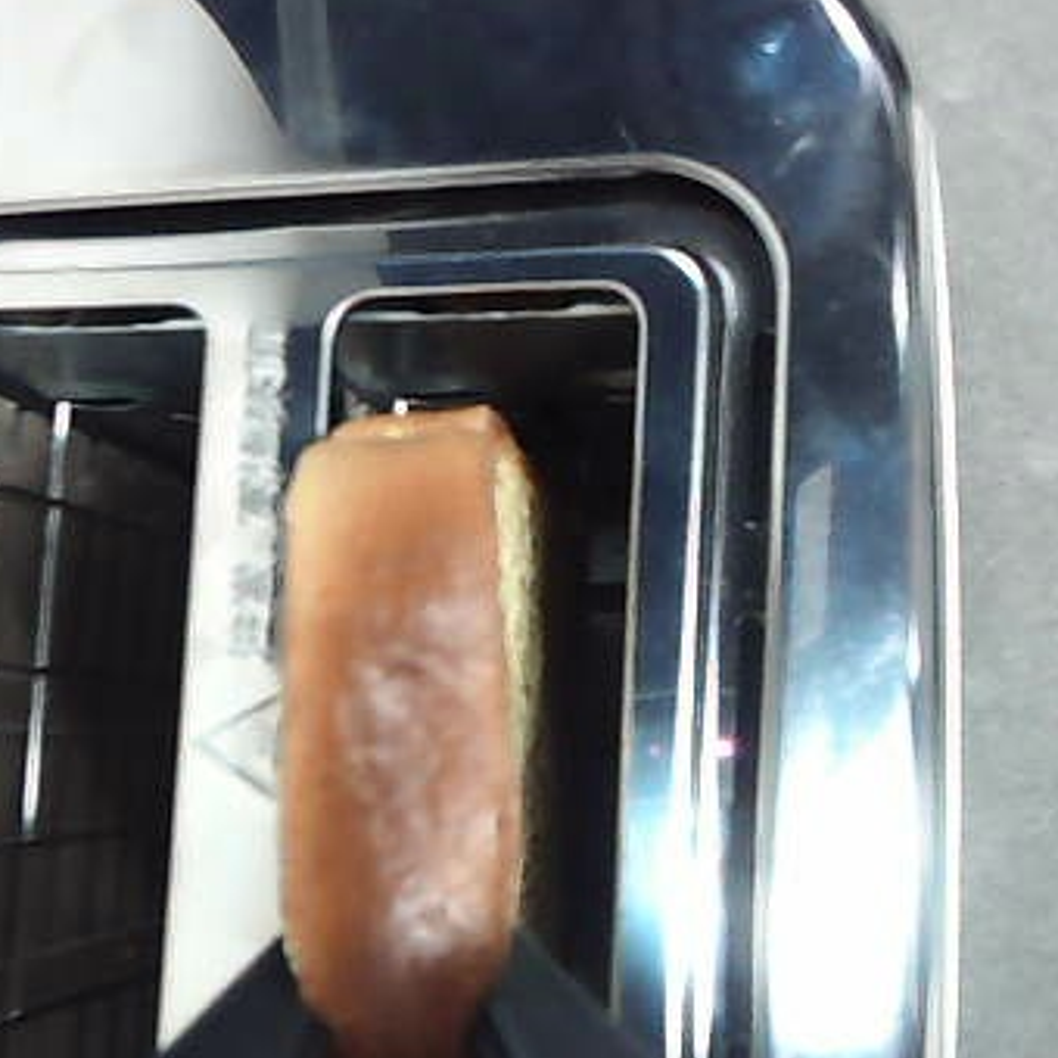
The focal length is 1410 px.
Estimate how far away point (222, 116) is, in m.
0.18
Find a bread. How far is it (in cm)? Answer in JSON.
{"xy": [409, 617], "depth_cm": 10.0}
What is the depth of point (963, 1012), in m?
0.31
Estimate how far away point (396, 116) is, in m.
0.17
